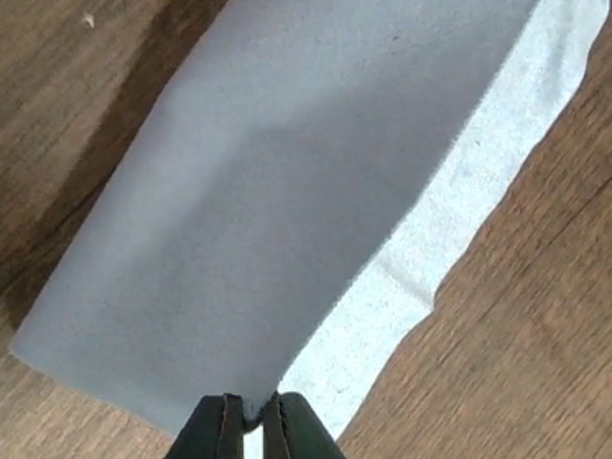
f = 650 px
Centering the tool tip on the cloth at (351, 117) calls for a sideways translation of 1.5 centimeters to the right.
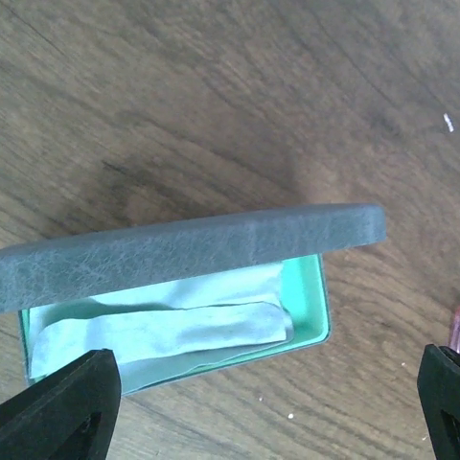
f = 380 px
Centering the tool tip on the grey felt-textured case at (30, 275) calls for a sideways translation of 7.3 centimeters to the left.
